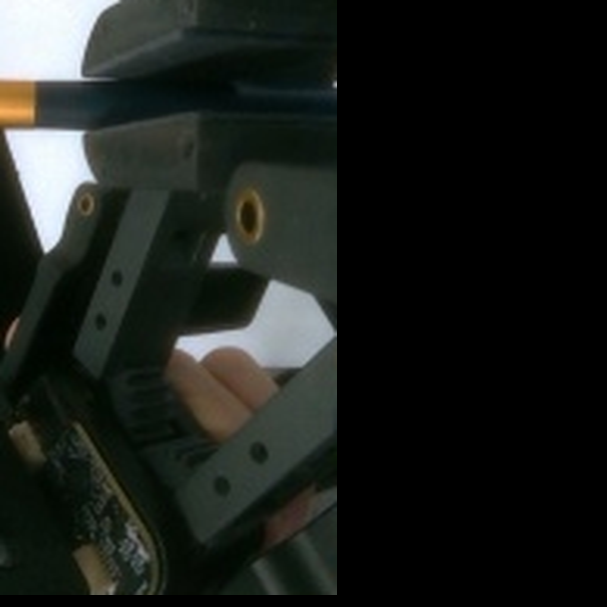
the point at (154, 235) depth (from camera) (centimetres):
13.9
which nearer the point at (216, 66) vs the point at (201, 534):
point at (216, 66)
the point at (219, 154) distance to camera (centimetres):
7.1
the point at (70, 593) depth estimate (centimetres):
13.1
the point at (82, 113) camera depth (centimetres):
8.9
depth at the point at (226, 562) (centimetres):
12.7
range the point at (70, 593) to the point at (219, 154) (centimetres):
9.3
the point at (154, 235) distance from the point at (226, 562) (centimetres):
5.9
